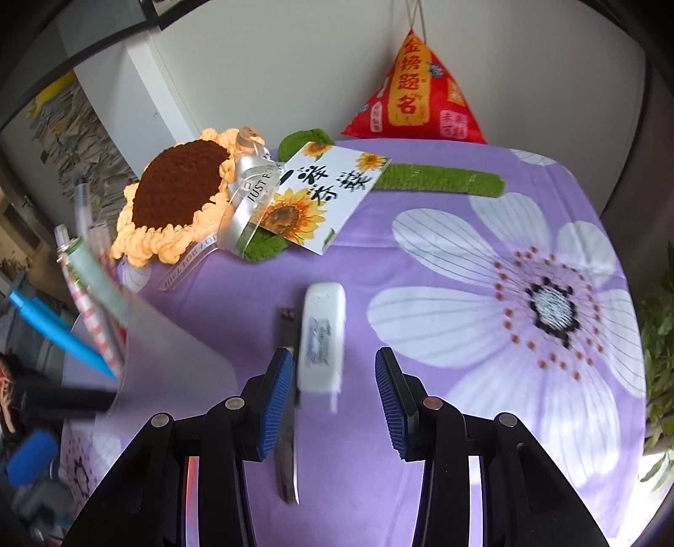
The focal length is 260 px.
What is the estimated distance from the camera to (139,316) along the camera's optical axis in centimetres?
8.5

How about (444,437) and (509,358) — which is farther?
(509,358)

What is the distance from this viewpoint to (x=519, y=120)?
330 millimetres

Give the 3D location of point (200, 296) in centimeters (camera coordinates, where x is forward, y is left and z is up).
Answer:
(20.1, 11.4, -0.8)

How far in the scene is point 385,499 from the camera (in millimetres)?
103

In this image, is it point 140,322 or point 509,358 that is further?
point 509,358

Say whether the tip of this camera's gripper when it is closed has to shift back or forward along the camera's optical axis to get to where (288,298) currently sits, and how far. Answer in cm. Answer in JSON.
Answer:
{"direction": "forward", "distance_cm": 5.2}

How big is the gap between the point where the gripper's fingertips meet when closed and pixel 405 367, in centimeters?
4.3

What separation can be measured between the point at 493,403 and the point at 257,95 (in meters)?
0.59

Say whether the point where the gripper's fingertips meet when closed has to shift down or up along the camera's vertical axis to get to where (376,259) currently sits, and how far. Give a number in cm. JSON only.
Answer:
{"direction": "up", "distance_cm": 5.6}

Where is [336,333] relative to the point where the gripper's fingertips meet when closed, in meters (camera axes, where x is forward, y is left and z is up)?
(0.015, 0.000, 0.011)

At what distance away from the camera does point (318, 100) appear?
407 mm

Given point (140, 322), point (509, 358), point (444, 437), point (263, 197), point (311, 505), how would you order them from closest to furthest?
point (444, 437)
point (140, 322)
point (311, 505)
point (509, 358)
point (263, 197)

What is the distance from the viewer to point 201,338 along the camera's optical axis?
17.9cm

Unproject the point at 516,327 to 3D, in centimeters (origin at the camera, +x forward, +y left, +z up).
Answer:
(13.6, -11.7, -2.6)

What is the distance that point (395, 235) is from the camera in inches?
7.56

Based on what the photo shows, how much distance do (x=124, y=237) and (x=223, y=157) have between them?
0.14 metres

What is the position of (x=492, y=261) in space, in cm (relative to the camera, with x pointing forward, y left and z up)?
(16.4, -11.5, 1.9)

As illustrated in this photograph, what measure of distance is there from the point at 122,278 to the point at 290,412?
28.3cm

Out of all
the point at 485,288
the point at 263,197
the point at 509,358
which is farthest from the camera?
the point at 263,197

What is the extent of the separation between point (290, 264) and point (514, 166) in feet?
0.85

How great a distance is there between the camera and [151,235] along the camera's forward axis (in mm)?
197

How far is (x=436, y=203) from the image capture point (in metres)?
0.20

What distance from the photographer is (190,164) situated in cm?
20.6

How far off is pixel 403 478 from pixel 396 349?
0.08 m

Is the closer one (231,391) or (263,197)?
(231,391)

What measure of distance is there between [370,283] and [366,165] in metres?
0.10
